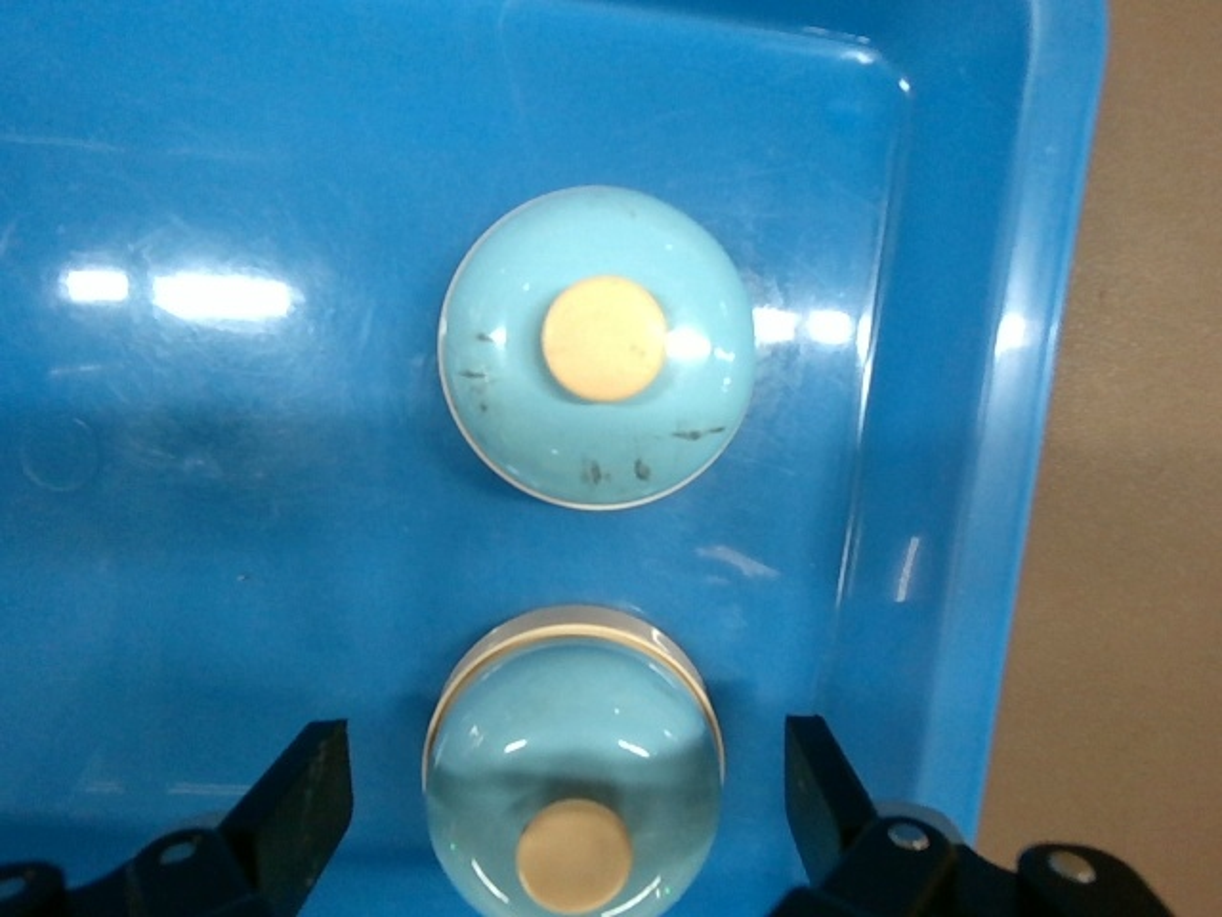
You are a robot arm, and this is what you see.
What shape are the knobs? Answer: The knobs look round from above.
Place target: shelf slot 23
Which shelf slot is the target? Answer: The target is shelf slot 23.
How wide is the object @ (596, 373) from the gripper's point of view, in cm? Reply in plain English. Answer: That'd be about 5.6 cm.
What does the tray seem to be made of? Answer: Shiny plastic
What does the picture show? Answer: Two glossy light-blue domed objects with tan knobs, like small pot lids, sit in a blue tray, with black gripper fingers at the bottom edge.
